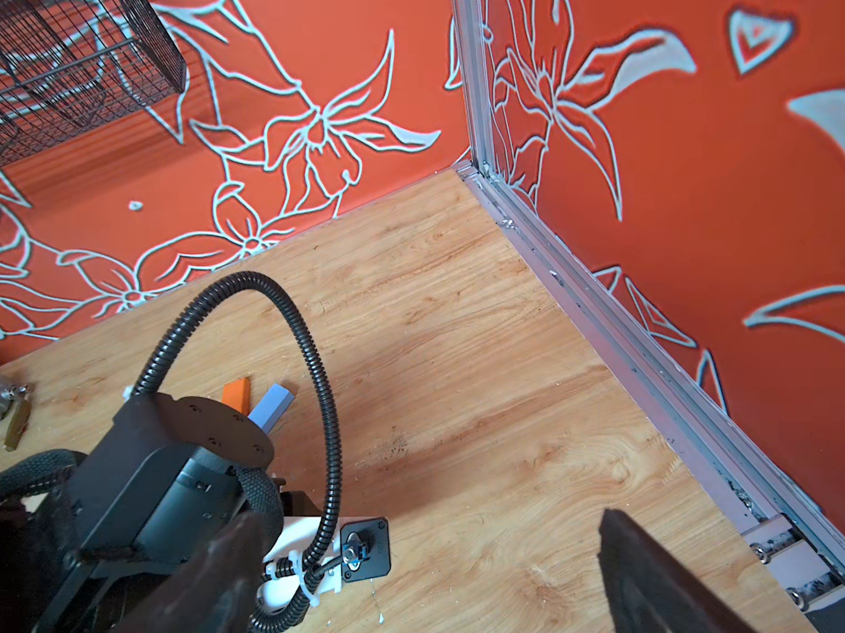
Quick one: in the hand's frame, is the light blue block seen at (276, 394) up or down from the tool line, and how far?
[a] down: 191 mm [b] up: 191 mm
[a]

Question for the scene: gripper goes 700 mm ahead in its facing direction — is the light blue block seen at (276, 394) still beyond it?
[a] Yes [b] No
[b]

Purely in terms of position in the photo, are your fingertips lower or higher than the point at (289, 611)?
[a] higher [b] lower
[a]

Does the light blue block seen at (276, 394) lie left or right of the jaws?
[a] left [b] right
[a]

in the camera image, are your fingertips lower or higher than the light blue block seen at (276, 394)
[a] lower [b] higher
[a]

